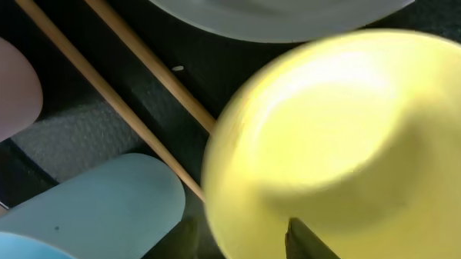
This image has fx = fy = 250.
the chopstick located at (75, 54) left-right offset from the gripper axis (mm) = left by 93
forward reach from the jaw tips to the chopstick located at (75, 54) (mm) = 73
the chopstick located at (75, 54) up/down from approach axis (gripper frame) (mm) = up by 56
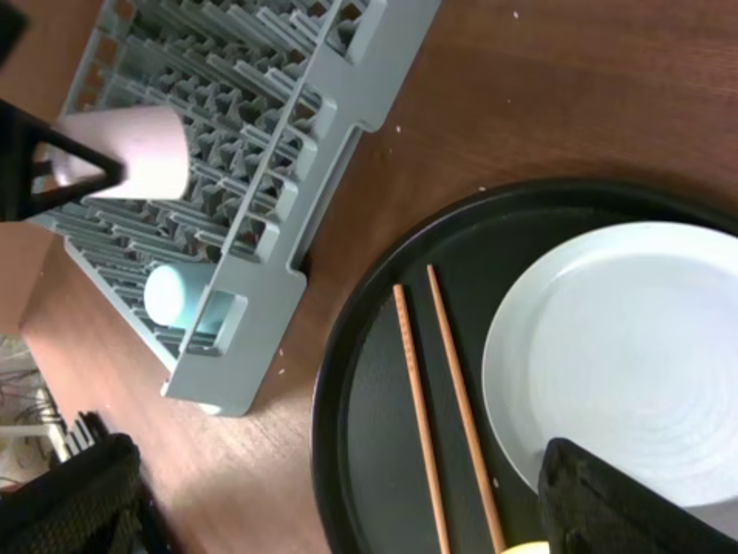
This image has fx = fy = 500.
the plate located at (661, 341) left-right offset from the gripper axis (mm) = right by 196
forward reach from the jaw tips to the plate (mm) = 189
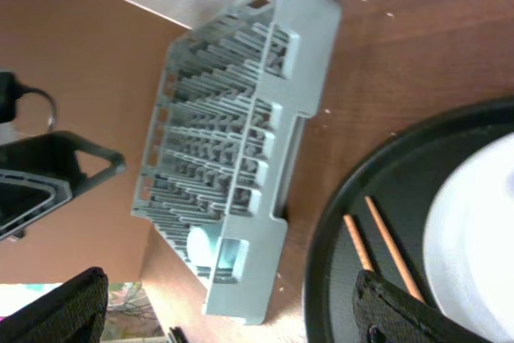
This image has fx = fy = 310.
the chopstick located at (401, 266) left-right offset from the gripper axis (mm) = right by 165
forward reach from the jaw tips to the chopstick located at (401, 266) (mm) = 161
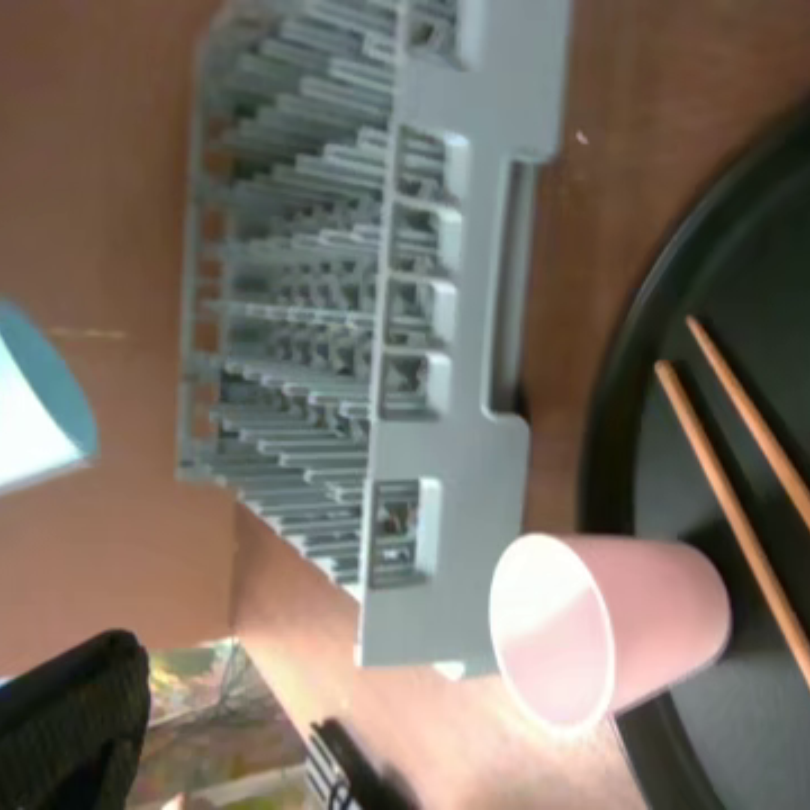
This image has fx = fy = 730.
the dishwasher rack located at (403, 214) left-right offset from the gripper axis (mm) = left by 49
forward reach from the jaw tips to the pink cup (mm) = 140
